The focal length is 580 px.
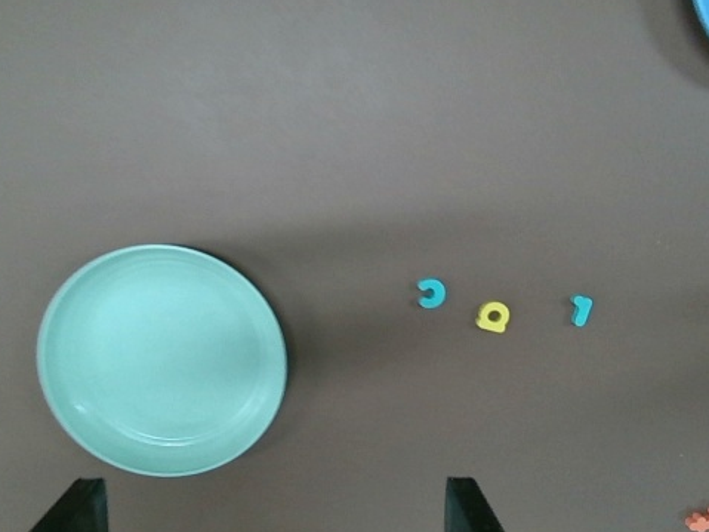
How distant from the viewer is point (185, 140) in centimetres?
44.3

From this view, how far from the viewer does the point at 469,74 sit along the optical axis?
45.7cm

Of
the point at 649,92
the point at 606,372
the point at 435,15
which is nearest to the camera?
the point at 435,15

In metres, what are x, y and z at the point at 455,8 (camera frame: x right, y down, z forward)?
(0.076, -0.197, 0.446)

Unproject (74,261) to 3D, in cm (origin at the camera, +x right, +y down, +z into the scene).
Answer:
(-22.9, -0.4, 45.2)

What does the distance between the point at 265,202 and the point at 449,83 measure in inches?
6.76

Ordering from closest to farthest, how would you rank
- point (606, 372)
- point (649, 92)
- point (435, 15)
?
point (435, 15) < point (649, 92) < point (606, 372)

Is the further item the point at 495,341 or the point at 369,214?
the point at 495,341

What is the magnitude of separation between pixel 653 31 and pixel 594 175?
0.117m

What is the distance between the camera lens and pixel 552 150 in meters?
0.475

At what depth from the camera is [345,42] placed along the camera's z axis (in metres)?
0.442

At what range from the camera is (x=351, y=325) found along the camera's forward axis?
1.594ft

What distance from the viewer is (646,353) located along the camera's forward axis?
1.699ft

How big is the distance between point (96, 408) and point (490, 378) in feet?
1.112

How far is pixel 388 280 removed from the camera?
18.97 inches

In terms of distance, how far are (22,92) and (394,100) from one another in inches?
11.32

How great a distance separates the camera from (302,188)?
460mm

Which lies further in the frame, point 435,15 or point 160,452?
point 160,452

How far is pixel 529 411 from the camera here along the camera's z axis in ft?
1.697

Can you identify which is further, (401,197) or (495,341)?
(495,341)

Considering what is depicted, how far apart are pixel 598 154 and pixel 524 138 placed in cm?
6.3

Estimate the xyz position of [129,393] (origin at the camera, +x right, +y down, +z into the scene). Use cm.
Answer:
(-19.1, 10.8, 47.3)

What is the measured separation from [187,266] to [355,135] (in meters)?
0.171
